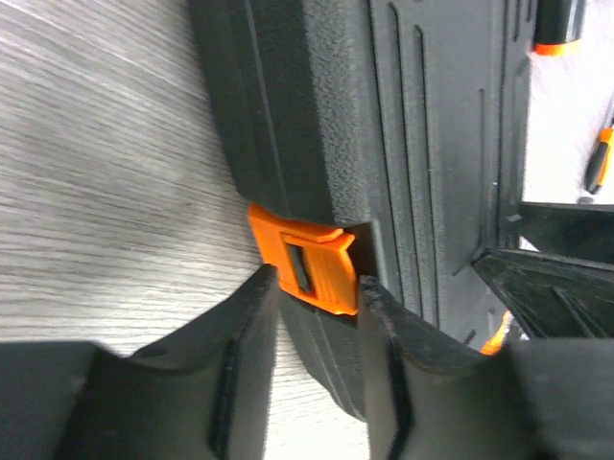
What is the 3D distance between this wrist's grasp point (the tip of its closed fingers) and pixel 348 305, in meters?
0.015

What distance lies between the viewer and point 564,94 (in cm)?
43.5

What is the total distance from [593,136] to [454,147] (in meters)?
0.546

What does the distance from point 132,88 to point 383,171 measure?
0.085 m

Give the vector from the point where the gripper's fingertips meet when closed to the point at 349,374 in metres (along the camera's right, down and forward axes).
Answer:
(0.016, 0.044, 0.029)

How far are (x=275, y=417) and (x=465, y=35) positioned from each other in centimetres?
20.5

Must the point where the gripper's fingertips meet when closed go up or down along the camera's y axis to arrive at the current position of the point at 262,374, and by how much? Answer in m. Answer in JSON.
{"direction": "down", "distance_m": 0.019}

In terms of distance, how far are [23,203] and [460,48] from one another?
0.491ft

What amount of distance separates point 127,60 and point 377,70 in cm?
7.9

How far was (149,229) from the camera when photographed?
152 mm

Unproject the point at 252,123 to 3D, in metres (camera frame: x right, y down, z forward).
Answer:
(-0.017, -0.034, 0.131)

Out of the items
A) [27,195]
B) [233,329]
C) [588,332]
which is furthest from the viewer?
[588,332]

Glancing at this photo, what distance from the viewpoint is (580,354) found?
1.33 inches

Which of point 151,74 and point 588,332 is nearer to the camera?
point 151,74

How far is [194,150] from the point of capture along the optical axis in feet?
0.514

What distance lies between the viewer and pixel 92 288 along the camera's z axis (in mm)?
143

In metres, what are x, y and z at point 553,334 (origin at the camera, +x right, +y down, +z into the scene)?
(0.113, 0.048, 0.184)

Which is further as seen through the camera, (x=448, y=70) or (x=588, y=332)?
(x=588, y=332)

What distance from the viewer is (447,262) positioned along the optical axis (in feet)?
0.584

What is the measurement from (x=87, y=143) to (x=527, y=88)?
0.618 ft

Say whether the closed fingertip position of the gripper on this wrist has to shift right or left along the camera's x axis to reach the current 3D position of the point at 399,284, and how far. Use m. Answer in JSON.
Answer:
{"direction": "right", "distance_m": 0.032}

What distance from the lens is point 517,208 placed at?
9.00 inches

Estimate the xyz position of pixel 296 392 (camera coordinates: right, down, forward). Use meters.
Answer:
(-0.006, 0.092, 0.235)

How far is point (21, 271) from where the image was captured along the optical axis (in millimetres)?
127

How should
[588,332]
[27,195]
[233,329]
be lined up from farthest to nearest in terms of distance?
1. [588,332]
2. [27,195]
3. [233,329]

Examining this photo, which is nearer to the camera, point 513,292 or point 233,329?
point 233,329

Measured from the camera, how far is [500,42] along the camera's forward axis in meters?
0.163
